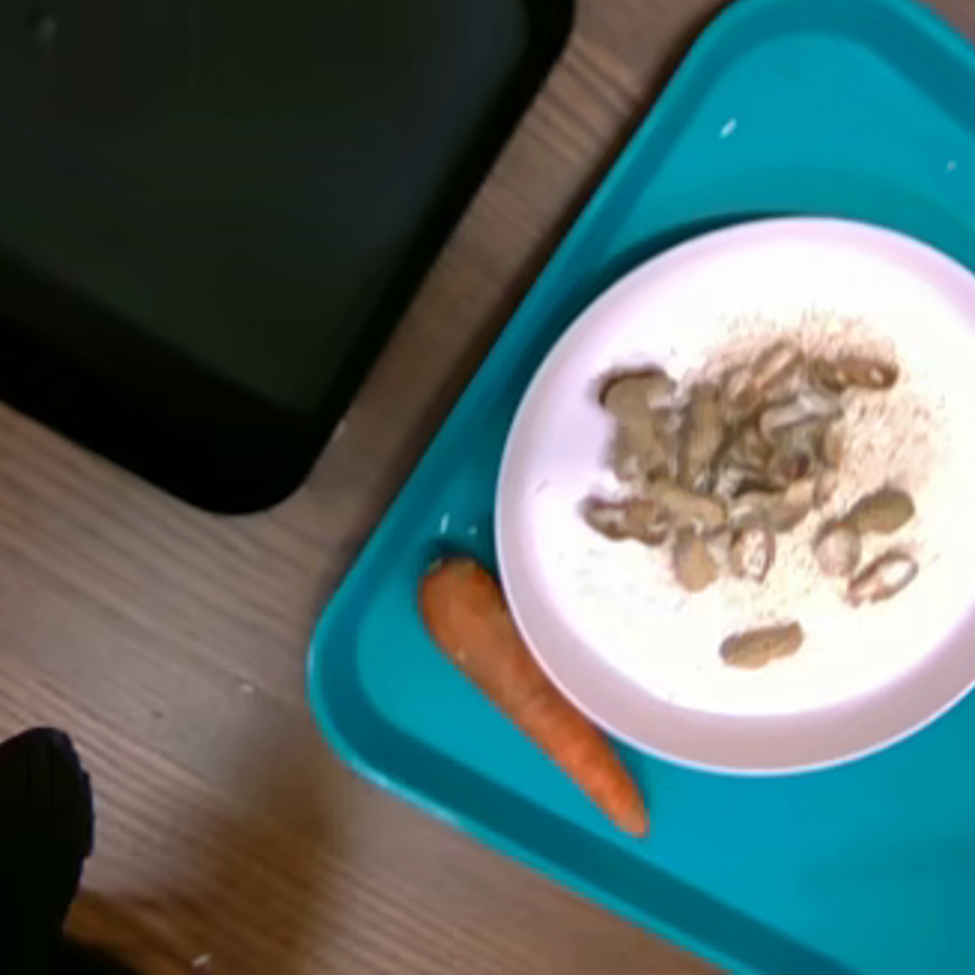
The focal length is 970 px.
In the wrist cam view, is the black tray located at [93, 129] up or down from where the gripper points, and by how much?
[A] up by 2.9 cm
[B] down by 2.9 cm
[A] up by 2.9 cm
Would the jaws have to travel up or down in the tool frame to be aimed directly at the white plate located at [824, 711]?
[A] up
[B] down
[B] down
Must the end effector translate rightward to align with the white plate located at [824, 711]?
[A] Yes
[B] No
[A] Yes
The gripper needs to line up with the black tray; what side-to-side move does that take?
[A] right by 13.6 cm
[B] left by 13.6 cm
[B] left by 13.6 cm
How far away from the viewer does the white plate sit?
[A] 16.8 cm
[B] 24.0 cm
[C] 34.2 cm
[C] 34.2 cm
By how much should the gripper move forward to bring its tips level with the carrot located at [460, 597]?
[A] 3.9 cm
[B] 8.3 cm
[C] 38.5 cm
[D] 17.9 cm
[D] 17.9 cm
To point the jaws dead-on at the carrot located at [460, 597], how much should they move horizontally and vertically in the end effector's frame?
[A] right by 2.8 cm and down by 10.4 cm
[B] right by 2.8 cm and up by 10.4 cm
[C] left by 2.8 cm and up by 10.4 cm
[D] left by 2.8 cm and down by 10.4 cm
[D] left by 2.8 cm and down by 10.4 cm
